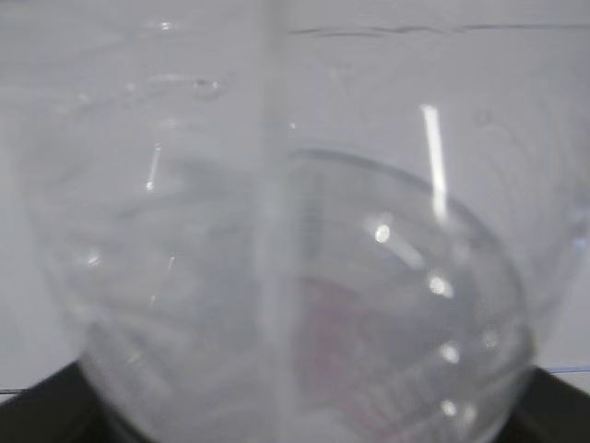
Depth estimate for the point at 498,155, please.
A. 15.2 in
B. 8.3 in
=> A
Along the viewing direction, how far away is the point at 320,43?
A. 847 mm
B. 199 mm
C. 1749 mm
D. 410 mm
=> D
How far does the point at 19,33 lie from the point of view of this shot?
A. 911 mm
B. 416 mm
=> B
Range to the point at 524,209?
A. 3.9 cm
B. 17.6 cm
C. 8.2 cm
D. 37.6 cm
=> D
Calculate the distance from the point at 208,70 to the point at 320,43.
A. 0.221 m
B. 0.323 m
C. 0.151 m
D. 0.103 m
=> D
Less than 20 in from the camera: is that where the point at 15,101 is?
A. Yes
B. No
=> A
